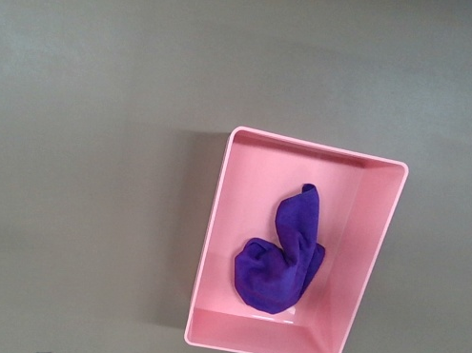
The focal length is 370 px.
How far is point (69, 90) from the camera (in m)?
0.54
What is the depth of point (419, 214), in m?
0.60
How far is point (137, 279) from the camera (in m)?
0.62
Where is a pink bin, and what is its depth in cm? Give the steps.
Pixel: (266, 168)
Edges: (207, 233), (371, 270)
Apparent span = √((371 − 207)² + (270 − 233)²) = 168 px
Actual span ≈ 24.9 cm
Depth = focal length × actual span ÷ apparent span = 370 × 24.9 ÷ 168 = 54.8 cm
